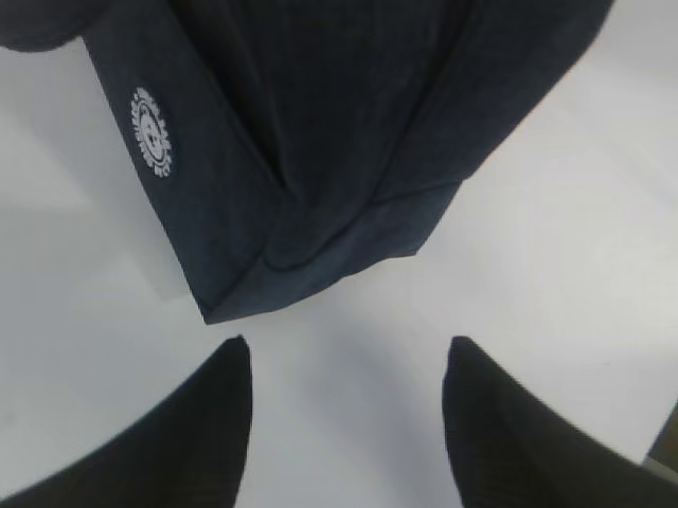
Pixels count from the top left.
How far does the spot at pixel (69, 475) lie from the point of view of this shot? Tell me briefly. The spot at pixel (69, 475) sits 6.6 cm from the camera.
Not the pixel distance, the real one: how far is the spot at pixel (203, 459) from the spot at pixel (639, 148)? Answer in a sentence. The spot at pixel (203, 459) and the spot at pixel (639, 148) sit about 35.3 cm from each other.
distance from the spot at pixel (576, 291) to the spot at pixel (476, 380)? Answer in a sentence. The actual distance between the spot at pixel (576, 291) and the spot at pixel (476, 380) is close to 24.6 cm.
